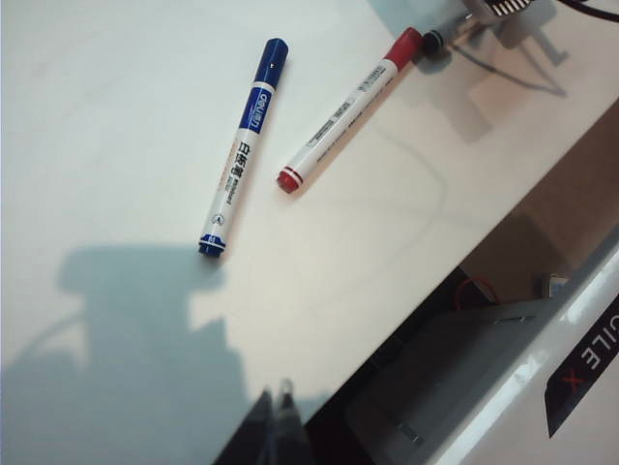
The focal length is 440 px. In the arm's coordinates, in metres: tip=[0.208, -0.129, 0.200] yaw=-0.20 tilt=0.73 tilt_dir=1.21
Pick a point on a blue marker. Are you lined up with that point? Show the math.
Blue marker: pixel (243, 149)
Going straight down, the gripper lands at: (260, 356)
Error right in the picture ≈ -0.017 m
Error up in the picture ≈ 0.123 m
Picture right, in the arm's axes = (cos(yaw), sin(yaw)) = (cos(-0.20), sin(-0.20)) = (0.980, -0.199)
Picture up, in the arm's axes = (-sin(yaw), cos(yaw)) = (0.199, 0.980)
Move = error right × picture right + error up × picture up = -0.017 × (0.980, -0.199) + 0.123 × (0.199, 0.980) = (0.008, 0.124) m
Target = tip + move = (0.208, -0.129) + (0.008, 0.124) = (0.216, -0.005) m
Length of the move = √(0.008² + 0.124²) = 0.124 m
Lined up (within 0.02 m)? 0.124 ≥ 0.02, so no
